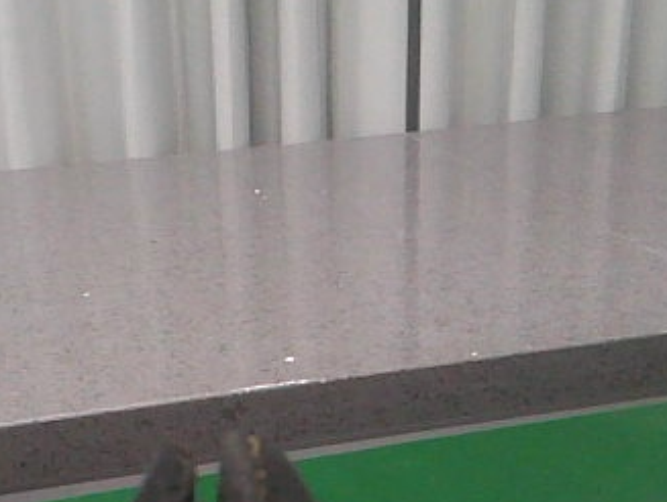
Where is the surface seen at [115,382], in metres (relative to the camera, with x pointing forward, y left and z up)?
(0.572, 0.127, -0.077)

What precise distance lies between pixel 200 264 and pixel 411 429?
0.251 m

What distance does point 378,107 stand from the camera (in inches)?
48.95

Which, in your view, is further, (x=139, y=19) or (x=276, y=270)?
(x=139, y=19)

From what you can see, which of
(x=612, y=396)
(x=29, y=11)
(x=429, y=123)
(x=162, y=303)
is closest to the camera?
(x=612, y=396)

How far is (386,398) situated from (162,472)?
0.493 m

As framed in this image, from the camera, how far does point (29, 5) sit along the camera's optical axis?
106.4 cm

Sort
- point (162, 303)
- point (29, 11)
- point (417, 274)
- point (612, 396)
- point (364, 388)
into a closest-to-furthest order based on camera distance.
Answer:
point (364, 388) < point (612, 396) < point (162, 303) < point (417, 274) < point (29, 11)

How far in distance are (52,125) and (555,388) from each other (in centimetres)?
70.7

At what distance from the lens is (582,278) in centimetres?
73.1

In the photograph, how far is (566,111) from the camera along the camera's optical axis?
1.338 metres

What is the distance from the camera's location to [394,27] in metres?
1.221

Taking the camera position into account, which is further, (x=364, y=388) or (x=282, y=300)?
(x=282, y=300)

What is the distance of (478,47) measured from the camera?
4.176 feet

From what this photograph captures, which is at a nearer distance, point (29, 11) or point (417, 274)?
point (417, 274)

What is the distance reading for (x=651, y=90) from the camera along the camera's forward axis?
4.526 feet

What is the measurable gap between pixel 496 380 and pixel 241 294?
0.644 ft

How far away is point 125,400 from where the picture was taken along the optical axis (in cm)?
54.8

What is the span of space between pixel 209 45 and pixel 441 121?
0.312 m

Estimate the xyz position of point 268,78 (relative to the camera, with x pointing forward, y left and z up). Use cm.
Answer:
(120.5, 7.9, 20.6)

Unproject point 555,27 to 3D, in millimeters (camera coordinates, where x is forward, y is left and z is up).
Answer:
(1300, -273, 276)

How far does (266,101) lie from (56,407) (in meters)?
0.724

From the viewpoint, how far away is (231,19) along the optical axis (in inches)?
44.80
